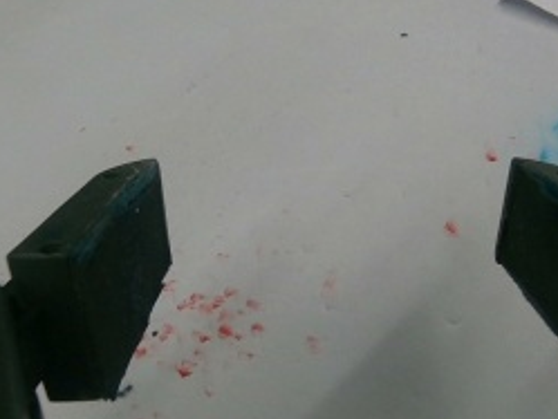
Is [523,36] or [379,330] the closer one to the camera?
[379,330]

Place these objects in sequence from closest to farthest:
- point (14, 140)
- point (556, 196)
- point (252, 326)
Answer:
point (556, 196) → point (252, 326) → point (14, 140)

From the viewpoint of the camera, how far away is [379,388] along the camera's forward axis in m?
0.129

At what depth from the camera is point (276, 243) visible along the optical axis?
164mm

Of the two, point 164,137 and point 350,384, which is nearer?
point 350,384

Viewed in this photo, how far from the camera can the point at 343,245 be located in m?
0.155

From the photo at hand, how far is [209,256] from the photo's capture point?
0.554 ft

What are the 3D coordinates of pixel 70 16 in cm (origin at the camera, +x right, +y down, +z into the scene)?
(-11.7, -10.9, 28.4)

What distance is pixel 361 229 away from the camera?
15.6 cm

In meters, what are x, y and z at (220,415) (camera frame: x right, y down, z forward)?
(-0.016, 0.059, 0.139)

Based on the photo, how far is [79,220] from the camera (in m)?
0.084

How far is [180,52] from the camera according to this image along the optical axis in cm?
23.5

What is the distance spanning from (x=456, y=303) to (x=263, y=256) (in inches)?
2.47

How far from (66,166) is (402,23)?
0.156 meters

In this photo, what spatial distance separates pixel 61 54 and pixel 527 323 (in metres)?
0.255

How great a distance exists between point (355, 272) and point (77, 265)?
0.093 m

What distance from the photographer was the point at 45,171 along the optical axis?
21.9 cm

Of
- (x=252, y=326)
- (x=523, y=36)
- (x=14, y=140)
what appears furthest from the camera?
(x=14, y=140)

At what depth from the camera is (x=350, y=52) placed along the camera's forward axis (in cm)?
20.1

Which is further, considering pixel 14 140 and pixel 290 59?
pixel 14 140

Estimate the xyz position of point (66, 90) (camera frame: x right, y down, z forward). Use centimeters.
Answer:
(-10.4, -5.8, 24.7)

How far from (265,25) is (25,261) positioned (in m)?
0.181
